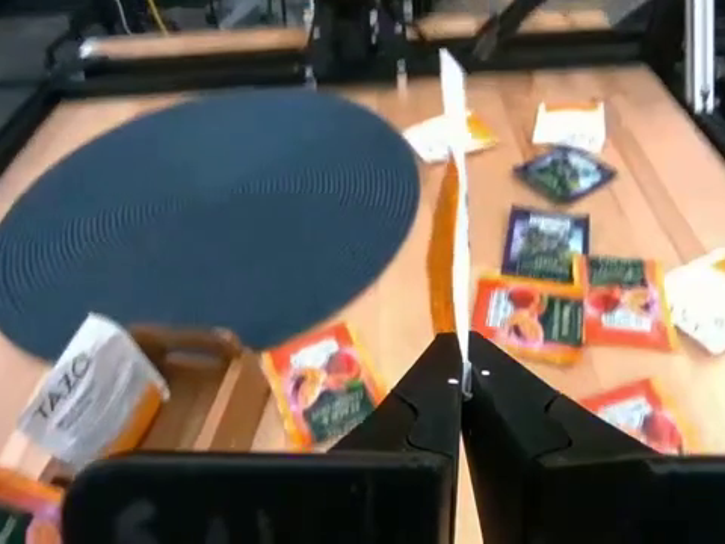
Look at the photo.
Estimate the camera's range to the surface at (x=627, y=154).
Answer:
~45.0 centimeters
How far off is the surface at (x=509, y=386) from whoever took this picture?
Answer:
~7.7 centimeters
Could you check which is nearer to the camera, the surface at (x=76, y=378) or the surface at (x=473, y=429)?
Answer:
The surface at (x=473, y=429)
